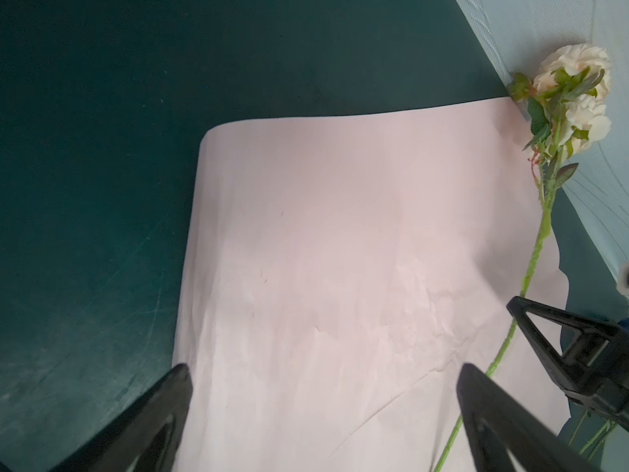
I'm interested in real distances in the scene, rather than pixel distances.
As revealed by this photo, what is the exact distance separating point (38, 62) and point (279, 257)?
0.562 ft

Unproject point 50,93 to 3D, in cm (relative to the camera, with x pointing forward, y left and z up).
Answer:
(15.3, 14.5, 7.3)

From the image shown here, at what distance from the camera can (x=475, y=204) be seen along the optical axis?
321mm

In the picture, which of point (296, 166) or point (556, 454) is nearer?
point (556, 454)

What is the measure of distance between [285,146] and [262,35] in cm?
7.8

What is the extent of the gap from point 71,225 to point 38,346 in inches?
2.48

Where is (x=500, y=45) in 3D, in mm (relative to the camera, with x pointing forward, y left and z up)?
(325, -235, 224)

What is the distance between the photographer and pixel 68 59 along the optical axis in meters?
0.16

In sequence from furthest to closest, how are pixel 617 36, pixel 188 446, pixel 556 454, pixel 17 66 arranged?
pixel 617 36
pixel 188 446
pixel 17 66
pixel 556 454

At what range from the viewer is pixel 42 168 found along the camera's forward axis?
15.3 cm

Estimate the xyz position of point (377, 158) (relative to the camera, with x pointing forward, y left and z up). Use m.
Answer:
(0.252, -0.060, 0.069)

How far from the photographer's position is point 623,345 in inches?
8.45

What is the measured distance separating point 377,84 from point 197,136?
6.71 inches

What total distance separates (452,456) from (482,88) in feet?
1.36

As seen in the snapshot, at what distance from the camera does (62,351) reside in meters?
0.16

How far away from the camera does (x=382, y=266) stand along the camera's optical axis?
256mm

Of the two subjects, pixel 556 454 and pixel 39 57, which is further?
pixel 39 57

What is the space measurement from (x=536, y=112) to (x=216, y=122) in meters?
0.33

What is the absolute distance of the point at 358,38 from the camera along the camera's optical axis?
243 millimetres

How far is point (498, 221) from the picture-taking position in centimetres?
34.4

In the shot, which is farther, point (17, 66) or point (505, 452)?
point (17, 66)

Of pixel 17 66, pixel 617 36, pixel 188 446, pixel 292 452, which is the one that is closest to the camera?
pixel 17 66

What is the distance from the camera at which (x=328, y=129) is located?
22.9cm
